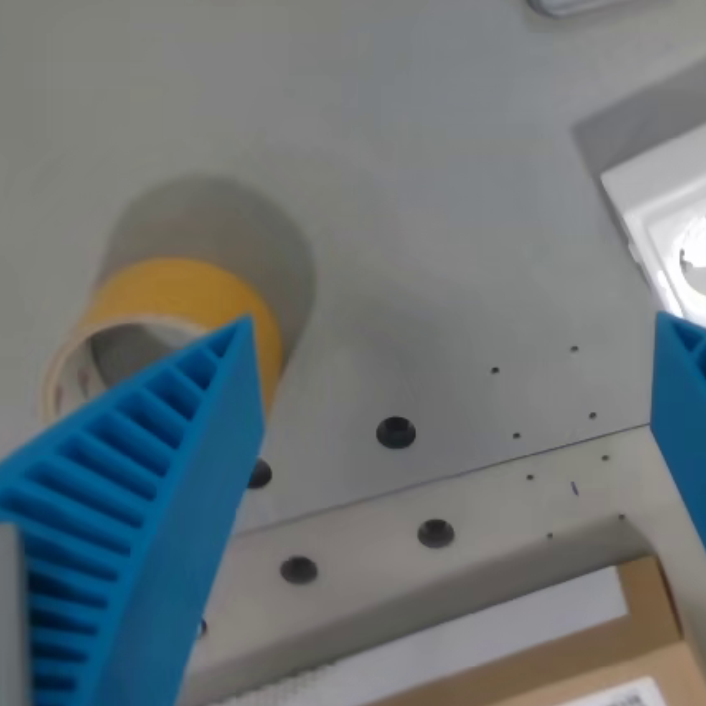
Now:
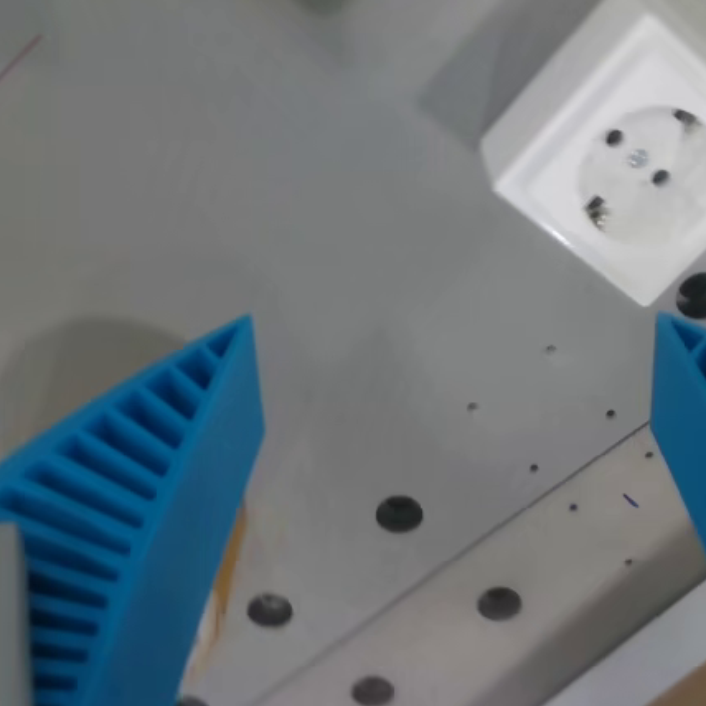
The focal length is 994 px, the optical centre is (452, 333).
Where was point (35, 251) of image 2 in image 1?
[223, 113]
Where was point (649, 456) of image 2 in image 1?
[605, 458]
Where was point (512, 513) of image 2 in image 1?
[482, 465]
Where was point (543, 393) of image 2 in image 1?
[551, 380]
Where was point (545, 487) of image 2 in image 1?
[515, 454]
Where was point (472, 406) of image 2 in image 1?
[494, 370]
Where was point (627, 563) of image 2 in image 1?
[549, 536]
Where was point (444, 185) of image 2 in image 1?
[558, 194]
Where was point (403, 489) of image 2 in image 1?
[408, 413]
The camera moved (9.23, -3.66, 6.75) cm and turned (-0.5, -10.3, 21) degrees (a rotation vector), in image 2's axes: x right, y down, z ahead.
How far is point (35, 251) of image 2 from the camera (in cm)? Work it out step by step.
In image 1: (223, 113)
Lens distortion: small
Corrected for the turn = (223, 113) rotated by (0.5, 10.3, -21) degrees = (339, 173)
Disparity in x = 339 − 35 = 304 px
Pixels from centre = 339 − 452 = -113 px
Depth = (focal length × move right − pixels from centre × move ahead) / disparity = (994 × 9.23 − (-113) × 6.75) / 304 = (9174.62 − (-762.75)) / 304 = 9937.37 / 304 = 32.7 cm
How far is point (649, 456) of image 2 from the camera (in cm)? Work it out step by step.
In image 1: (605, 458)
Lens distortion: small
Corrected for the turn = (605, 458) rotated by (0.5, 10.3, -21) degrees = (827, 356)
Disparity in x = 827 − 649 = 178 px
Pixels from centre = 827 − 452 = 375 px
Depth = (focal length × move right − pixels from centre × move ahead) / disparity = (994 × 9.23 − 375 × 6.75) / 178 = (9174.62 − 2531.25) / 178 = 6643.37 / 178 = 37.3 cm
